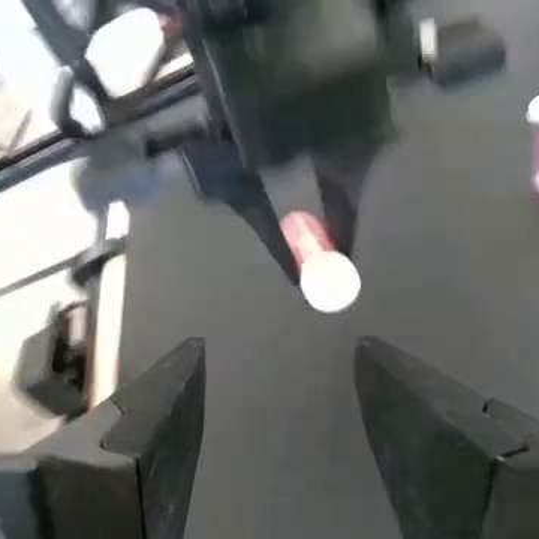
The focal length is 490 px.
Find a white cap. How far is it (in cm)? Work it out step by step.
Location: (328, 270)
Opposite edges: (304, 294), (355, 269)
Size in pixels = √((355 − 304)² + (294 − 269)²) = 57 px
Real size ≈ 2.8 cm
Distance = focal length × real size ÷ size in pixels = 490 × 2.8 ÷ 57 = 24.1 cm
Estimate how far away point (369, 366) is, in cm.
9.5
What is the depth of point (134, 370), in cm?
34.8
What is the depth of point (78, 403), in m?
0.332
